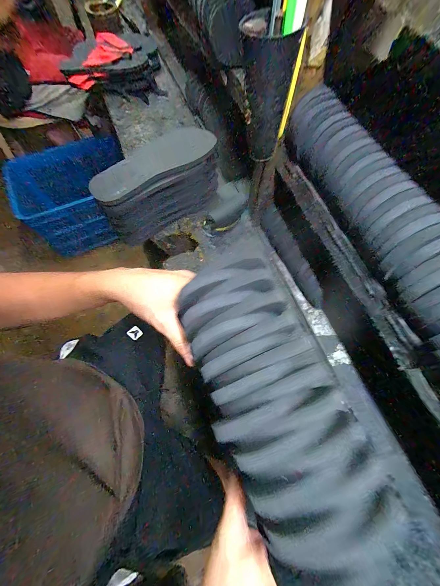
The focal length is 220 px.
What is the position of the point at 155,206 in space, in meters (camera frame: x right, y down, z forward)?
(-0.136, -0.184, 0.475)

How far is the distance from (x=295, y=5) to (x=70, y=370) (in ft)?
2.08

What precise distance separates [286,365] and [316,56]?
0.48 meters

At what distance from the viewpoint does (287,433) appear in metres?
0.45

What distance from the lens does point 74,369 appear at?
18.41 inches

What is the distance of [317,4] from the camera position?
0.744ft

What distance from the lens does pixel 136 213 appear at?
0.47m

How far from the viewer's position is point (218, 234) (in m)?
0.55

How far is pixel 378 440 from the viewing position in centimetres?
39.3

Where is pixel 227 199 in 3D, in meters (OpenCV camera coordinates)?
(0.017, -0.202, 0.487)

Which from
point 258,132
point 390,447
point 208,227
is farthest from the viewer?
point 208,227

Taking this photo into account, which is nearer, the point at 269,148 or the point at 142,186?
the point at 269,148

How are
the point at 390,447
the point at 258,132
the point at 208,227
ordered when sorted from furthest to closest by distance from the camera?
the point at 208,227 → the point at 390,447 → the point at 258,132

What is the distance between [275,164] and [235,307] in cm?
31.9

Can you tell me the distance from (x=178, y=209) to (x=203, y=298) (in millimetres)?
224

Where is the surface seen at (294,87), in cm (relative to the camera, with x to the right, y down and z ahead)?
(9.5, -26.5, 28.9)

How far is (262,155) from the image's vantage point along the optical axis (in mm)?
383

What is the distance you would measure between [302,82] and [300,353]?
17.19 inches

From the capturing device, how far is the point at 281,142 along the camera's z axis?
0.36 m

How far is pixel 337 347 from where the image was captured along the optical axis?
1.471 feet

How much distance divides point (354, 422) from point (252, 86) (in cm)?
55.6

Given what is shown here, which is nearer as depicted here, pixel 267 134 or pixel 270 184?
pixel 267 134

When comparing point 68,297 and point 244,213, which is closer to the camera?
point 68,297
